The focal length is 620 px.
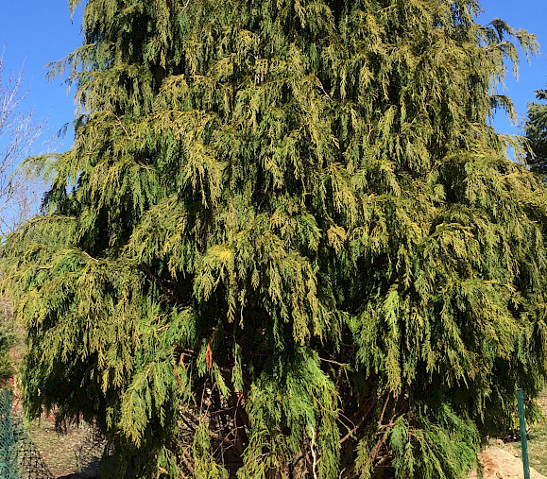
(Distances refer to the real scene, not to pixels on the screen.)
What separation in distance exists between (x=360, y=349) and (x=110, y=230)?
255 cm

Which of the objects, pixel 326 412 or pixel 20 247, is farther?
pixel 20 247

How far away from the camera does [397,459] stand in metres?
5.17

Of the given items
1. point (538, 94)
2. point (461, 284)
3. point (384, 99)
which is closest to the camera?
point (461, 284)

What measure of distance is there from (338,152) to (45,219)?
2839 millimetres

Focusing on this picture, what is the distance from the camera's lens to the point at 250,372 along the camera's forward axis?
5335 mm

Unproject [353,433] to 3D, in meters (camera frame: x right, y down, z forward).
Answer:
(0.73, 1.76, 5.65)

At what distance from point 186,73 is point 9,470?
4057 mm

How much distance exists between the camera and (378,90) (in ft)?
19.0

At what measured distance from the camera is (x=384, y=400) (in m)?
5.48

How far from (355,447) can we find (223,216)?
254 centimetres

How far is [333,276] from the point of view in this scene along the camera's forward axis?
5.28 metres

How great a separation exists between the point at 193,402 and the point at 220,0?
390 cm

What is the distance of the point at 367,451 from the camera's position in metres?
5.35

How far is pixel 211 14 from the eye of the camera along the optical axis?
622cm

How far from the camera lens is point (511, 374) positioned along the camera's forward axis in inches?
216

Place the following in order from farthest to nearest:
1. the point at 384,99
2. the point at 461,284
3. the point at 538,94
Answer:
the point at 538,94 → the point at 384,99 → the point at 461,284

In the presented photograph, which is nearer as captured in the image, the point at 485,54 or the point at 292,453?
the point at 292,453

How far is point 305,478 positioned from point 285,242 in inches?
93.1

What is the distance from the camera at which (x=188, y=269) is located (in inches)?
197

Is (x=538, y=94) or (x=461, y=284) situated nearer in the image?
(x=461, y=284)

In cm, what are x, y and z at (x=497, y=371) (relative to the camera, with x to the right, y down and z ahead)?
(200, 118, 556)

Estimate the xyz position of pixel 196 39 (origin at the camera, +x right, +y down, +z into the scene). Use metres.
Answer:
(-0.74, -1.94, 6.07)
